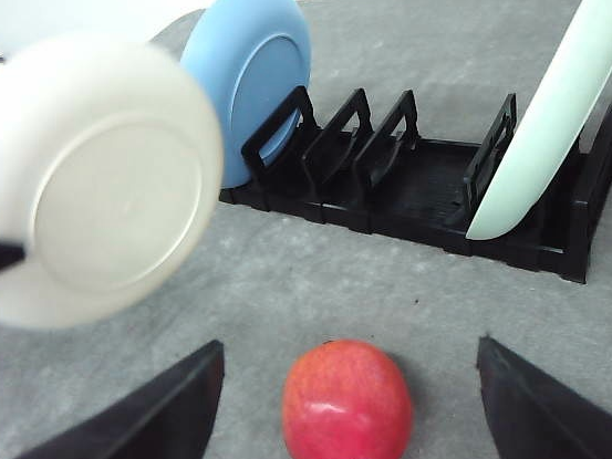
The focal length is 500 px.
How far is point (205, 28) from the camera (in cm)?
38.1
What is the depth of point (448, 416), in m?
0.314
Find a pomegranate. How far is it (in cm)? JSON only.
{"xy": [348, 410], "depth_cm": 26.5}
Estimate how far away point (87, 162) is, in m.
0.265
